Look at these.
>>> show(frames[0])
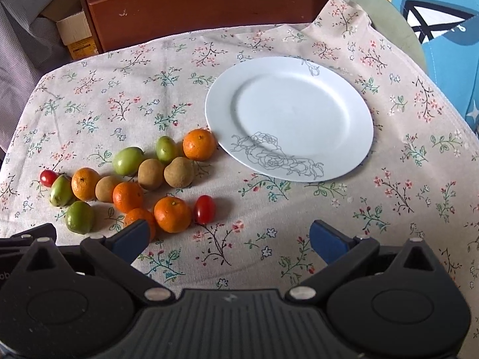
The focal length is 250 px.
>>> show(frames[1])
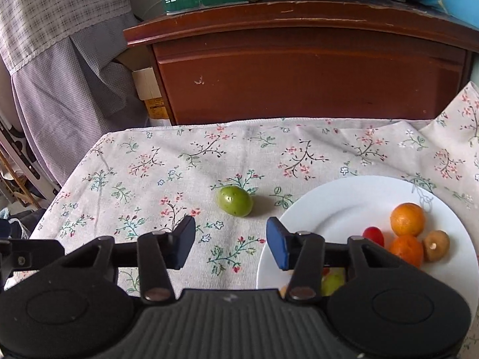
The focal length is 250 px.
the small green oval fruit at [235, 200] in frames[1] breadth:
4 centimeters
